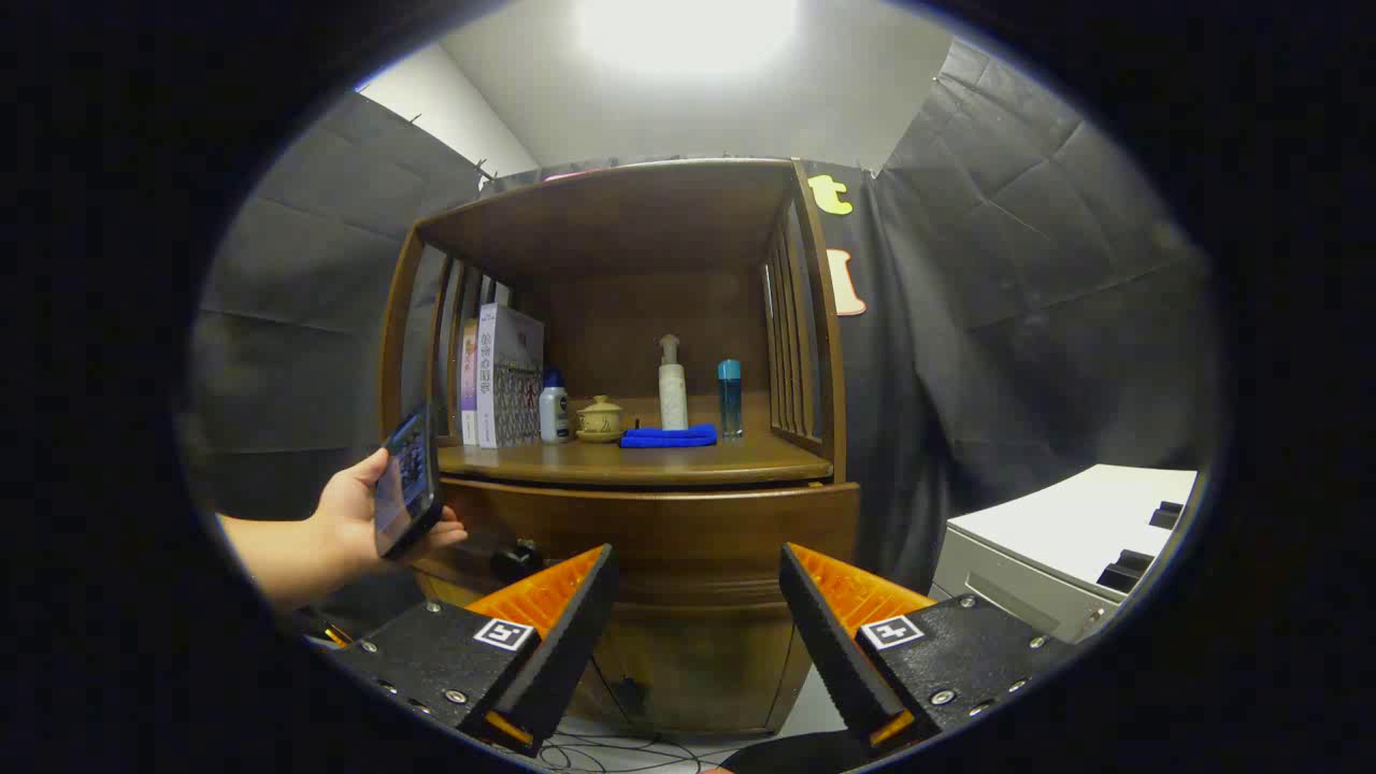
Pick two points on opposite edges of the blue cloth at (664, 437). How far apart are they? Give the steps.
True size: about 14.6 cm
Opposite edges: (619, 440), (717, 434)
Size in pixels = sqrt((717 - 619)^2 + (440 - 434)^2) = 98 px
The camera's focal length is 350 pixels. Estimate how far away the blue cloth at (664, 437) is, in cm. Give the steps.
Depth = focal length * true size / size in pixels = 350 * 14.6 / 98 = 52.1 cm
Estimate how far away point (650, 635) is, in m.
0.284
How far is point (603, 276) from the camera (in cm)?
69.9
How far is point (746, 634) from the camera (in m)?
0.279
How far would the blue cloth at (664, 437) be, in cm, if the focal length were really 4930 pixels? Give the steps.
Depth = focal length * true size / size in pixels = 4930 * 14.6 / 98 = 734.5 cm
